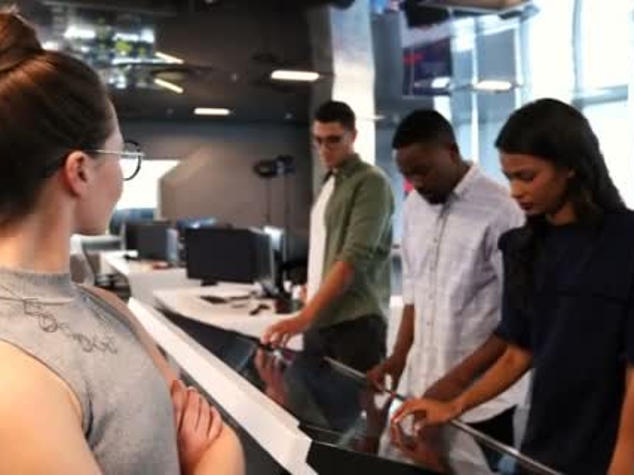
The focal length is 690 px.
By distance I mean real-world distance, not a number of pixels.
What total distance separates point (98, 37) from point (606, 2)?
4789 mm

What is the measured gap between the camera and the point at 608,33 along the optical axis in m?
7.20

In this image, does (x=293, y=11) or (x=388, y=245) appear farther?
(x=293, y=11)

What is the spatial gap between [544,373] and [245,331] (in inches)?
83.9

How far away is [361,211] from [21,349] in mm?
1904

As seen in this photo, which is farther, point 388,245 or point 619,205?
point 388,245

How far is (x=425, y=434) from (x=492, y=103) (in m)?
8.51

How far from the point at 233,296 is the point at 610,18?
507 cm

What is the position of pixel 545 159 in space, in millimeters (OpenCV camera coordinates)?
(457, -156, 1419)

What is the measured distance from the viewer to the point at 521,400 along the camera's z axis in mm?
1955

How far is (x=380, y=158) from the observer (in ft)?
29.3

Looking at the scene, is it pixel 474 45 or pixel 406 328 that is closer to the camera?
pixel 406 328

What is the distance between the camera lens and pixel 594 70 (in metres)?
7.56

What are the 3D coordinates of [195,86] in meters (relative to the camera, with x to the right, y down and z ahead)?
(-1.53, -1.89, 8.57)

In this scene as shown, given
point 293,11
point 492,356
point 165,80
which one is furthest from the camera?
point 165,80

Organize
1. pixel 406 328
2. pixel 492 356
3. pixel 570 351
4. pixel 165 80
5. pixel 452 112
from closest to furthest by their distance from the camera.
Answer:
1. pixel 570 351
2. pixel 492 356
3. pixel 406 328
4. pixel 165 80
5. pixel 452 112

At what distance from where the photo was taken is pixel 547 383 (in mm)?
1435

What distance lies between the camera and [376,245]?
2.52m

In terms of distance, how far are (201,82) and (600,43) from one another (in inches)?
173

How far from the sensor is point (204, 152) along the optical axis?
1288 cm

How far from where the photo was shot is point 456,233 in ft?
6.31

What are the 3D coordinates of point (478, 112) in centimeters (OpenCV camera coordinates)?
(223, -173, 971)

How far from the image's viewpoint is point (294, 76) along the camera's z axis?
7113mm
